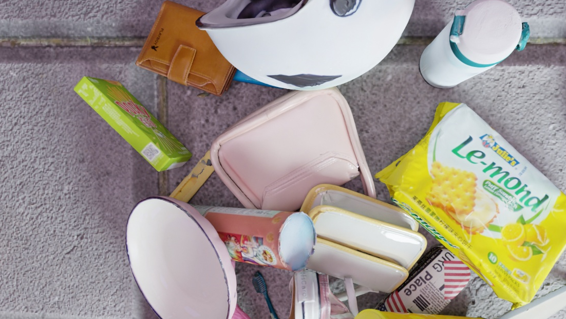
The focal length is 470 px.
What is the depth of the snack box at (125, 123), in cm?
64.6
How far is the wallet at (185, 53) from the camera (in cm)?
64.4
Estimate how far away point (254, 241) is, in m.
0.57
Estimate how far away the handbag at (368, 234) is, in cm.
62.8
